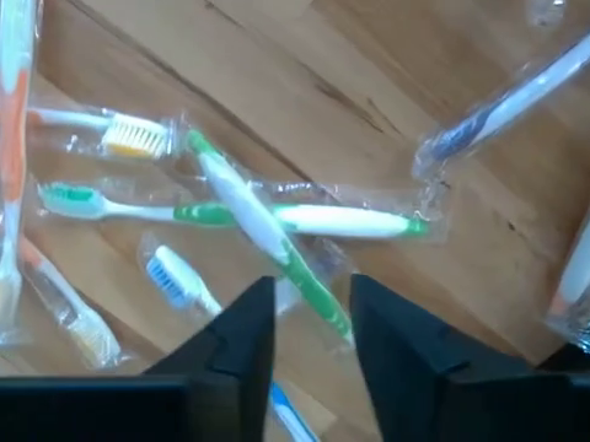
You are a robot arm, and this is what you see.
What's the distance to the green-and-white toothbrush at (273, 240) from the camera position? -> 18.0 cm.
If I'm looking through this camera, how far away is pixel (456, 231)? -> 18.3 cm.
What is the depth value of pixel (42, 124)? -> 17.7 cm.
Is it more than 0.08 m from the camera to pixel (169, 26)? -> Yes.
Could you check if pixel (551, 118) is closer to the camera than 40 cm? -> Yes.
